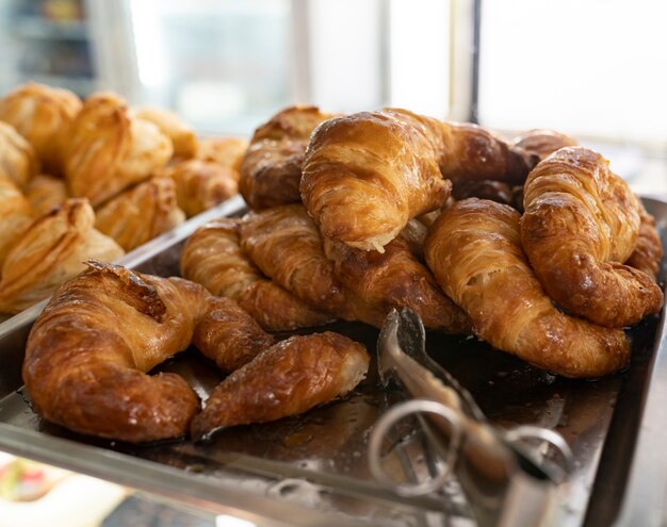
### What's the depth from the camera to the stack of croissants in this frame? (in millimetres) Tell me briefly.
Maybe 675 millimetres.

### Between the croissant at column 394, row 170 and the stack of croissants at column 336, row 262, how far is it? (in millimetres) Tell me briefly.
I get 72 millimetres.

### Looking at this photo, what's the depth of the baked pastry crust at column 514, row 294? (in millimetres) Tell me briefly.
Roughly 614 millimetres.

